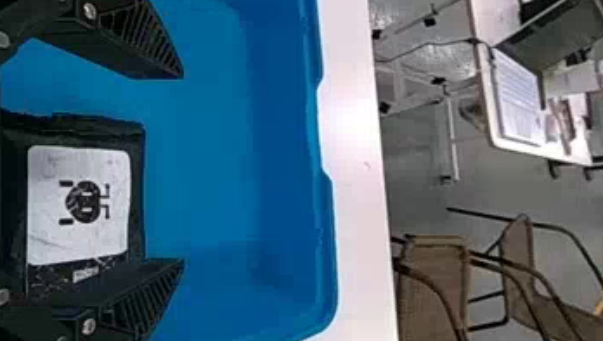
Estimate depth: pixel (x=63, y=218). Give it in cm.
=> Maybe 21.2 centimeters.
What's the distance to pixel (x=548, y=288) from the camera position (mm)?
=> About 1398 millimeters from the camera.
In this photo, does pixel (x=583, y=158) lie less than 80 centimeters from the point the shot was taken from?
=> No
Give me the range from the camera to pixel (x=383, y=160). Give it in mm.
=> The depth is 1802 millimeters.
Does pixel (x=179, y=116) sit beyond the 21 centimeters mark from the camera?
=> Yes
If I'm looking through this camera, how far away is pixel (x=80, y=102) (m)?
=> That's 0.263 meters.
